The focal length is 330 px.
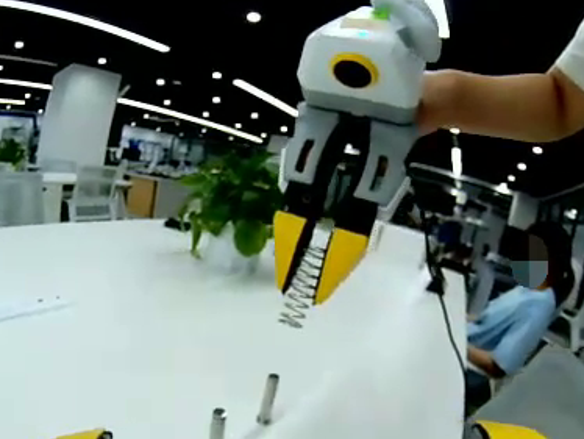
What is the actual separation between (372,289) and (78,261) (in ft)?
2.517

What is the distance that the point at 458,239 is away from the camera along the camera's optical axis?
4.497 m

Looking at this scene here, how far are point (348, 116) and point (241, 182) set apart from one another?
546 mm

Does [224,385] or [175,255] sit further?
[175,255]

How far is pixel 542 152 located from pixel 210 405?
19.604ft

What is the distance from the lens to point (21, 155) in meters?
2.290

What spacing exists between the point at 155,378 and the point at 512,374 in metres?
1.004

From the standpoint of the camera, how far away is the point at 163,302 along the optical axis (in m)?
0.532

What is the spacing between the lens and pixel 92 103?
4768 mm

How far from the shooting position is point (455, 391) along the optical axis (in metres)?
0.413

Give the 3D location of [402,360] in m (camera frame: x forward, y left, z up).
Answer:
(0.498, -0.188, -0.230)

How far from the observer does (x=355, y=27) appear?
16.4cm

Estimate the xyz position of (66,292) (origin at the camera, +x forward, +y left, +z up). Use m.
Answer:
(0.464, 0.389, -0.109)

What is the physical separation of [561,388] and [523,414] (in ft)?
0.184

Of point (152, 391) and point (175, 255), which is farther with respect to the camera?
point (175, 255)

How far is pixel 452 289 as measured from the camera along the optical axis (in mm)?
1166

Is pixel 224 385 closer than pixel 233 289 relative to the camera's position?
Yes

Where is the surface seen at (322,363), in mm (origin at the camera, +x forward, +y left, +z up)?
(444, -45, -206)

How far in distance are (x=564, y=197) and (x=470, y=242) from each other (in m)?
2.081

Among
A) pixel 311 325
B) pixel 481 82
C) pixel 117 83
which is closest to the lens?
pixel 481 82

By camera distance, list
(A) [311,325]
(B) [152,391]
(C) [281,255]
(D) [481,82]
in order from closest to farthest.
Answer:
1. (C) [281,255]
2. (D) [481,82]
3. (B) [152,391]
4. (A) [311,325]

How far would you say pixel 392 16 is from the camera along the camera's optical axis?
0.555 feet

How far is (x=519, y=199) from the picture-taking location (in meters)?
4.915
